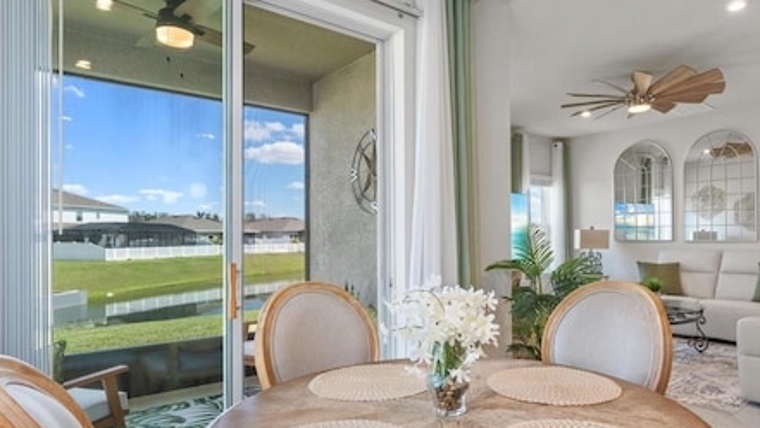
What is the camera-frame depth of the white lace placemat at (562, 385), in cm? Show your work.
Edges: (487, 378), (621, 392)
True size across the line of sight ≈ 37.3 cm
Size in the image = sqrt((621 - 487)^2 + (392 - 378)^2) = 135 px
Focal length ≈ 510 px
Depth = focal length * true size / size in the image = 510 * 37.3 / 135 = 140.9 cm
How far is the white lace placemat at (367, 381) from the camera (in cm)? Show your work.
Edges: (308, 382), (427, 381)
True size across the line of sight ≈ 33.6 cm
Size in the image = sqrt((427 - 308)^2 + (382 - 381)^2) = 119 px
Depth = focal length * true size / size in the image = 510 * 33.6 / 119 = 144.0 cm
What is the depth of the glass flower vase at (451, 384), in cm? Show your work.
Edges: (445, 343), (451, 416)
True size across the line of sight ≈ 16.8 cm
Size in the image = sqrt((451 - 445)^2 + (416 - 343)^2) = 73 px
Depth = focal length * true size / size in the image = 510 * 16.8 / 73 = 117.4 cm
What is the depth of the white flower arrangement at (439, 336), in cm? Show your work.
Edges: (394, 329), (500, 329)
True size across the line of sight ≈ 23.7 cm
Size in the image = 500 - 394 = 106 px
Depth = focal length * true size / size in the image = 510 * 23.7 / 106 = 114.0 cm
